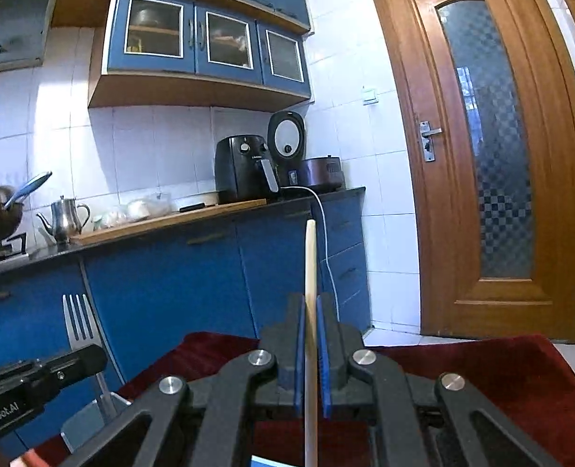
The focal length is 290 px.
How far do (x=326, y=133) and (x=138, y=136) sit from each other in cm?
95.0

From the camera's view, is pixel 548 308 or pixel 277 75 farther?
pixel 277 75

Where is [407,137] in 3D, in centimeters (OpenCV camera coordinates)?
(53.6, -43.0, 117.1)

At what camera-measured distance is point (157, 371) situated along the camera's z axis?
373 mm

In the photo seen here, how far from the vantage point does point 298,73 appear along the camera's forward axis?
138.8 cm

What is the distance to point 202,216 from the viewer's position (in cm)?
76.6

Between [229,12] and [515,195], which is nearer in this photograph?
[515,195]

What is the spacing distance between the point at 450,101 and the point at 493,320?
100.1 cm

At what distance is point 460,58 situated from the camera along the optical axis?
2.989 ft

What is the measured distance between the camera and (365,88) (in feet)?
4.158

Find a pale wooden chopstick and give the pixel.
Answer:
(310, 278)

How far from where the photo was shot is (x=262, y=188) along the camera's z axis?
3.808ft

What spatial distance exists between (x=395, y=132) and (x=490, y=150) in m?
0.453

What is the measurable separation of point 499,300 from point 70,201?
1.782 meters

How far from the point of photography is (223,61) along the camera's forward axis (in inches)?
40.96

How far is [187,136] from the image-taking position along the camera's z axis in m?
1.269

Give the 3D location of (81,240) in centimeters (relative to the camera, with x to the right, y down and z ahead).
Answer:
(-46.3, 1.8, 53.1)

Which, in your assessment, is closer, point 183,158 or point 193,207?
point 193,207
